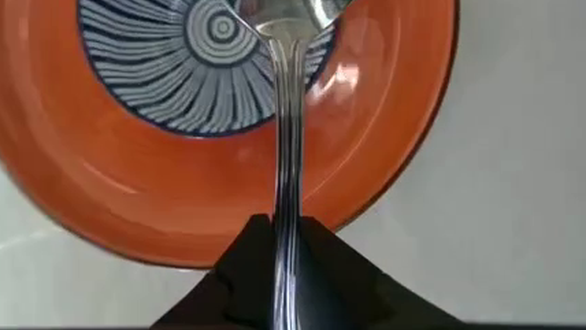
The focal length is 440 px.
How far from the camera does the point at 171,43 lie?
23.8 centimetres

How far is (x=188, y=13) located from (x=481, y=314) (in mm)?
240

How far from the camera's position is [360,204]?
0.777ft

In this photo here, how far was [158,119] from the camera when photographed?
0.195m

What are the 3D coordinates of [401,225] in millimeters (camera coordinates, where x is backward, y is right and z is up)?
(-266, 62, -35)

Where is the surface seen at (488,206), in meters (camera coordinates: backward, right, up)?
(-0.267, 0.110, -0.023)

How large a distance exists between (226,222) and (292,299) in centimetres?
15.4

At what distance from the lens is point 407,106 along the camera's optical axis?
23.9 cm

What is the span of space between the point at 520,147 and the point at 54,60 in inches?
10.74

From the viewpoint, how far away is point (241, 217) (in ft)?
0.802

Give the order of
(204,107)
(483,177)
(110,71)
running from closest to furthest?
(110,71), (204,107), (483,177)

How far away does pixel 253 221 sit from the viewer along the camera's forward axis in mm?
103

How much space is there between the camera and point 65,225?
234mm

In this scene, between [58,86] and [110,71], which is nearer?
[110,71]

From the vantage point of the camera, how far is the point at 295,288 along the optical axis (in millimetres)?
91

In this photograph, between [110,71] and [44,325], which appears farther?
[44,325]

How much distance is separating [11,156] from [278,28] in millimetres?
209

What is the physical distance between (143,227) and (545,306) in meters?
0.234

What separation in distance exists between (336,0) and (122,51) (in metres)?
0.157

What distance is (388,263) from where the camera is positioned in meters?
0.267

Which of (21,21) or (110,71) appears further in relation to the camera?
(21,21)

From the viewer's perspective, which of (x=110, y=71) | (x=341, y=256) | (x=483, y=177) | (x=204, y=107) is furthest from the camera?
(x=483, y=177)

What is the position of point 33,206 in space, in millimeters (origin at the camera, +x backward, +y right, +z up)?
(-234, -146, -23)
